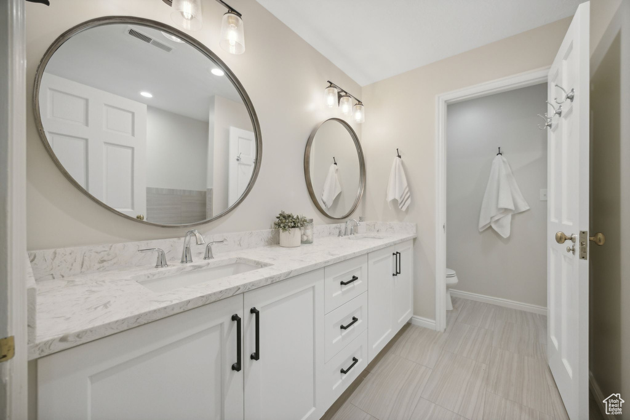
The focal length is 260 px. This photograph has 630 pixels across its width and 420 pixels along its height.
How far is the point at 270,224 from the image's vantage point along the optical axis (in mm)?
1729

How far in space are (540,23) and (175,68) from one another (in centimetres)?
247

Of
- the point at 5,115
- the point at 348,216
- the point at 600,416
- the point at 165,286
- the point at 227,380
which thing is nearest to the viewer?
the point at 5,115

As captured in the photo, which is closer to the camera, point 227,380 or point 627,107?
point 227,380

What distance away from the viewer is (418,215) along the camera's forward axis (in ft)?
7.74

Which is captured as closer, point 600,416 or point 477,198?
point 600,416

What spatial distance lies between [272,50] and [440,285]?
229 cm

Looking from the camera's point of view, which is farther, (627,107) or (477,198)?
(477,198)

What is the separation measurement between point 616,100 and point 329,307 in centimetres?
168

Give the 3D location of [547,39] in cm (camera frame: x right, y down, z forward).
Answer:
(168, -124, 185)

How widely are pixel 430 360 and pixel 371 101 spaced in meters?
2.38

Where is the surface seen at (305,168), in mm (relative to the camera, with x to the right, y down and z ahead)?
(-75, -322, 2002)

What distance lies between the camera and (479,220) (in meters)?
2.88

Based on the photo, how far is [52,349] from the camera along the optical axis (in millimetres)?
515

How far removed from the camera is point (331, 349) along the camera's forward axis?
1.28m

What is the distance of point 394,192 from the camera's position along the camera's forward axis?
7.89 feet

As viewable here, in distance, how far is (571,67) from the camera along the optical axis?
1289 millimetres

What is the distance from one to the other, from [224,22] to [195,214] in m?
1.00

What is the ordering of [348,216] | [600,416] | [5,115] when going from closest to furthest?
[5,115] < [600,416] < [348,216]

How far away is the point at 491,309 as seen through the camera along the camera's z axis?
107 inches

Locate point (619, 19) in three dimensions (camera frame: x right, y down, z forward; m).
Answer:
(1.39, -0.87, 1.17)

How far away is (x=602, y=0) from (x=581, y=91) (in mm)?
711

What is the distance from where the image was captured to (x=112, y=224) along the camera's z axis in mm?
1064
